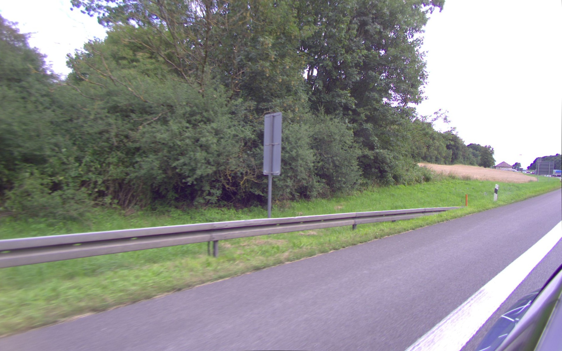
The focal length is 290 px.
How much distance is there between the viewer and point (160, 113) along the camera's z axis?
806 centimetres

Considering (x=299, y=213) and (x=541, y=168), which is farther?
(x=541, y=168)

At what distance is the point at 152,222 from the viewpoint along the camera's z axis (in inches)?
287

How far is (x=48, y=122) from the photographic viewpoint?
8.81 meters

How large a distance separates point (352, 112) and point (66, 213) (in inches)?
571

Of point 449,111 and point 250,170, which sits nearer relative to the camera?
point 250,170

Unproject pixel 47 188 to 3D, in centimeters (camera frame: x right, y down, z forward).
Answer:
(-618, 43, 781)

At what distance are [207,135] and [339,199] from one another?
23.4ft

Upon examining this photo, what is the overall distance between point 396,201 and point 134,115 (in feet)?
34.9

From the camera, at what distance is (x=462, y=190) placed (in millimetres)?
17474

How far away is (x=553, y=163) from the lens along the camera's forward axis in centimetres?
6701

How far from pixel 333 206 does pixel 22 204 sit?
30.7ft

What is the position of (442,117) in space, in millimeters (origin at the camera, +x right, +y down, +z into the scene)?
(15270, -4825, 26792)

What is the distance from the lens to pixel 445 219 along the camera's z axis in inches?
360

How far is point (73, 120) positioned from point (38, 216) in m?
2.80

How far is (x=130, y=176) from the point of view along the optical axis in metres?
7.76

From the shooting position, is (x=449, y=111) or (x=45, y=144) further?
(x=449, y=111)

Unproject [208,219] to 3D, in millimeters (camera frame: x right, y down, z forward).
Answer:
(-2036, 1342, 8563)

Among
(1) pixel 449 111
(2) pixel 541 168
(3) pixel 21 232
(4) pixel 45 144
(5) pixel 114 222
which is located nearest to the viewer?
(3) pixel 21 232

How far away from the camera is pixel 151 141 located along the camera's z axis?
7.74 metres

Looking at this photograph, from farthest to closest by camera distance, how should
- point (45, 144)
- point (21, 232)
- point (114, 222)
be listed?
point (45, 144), point (114, 222), point (21, 232)

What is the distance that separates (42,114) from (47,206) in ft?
8.50

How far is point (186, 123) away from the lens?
28.9ft
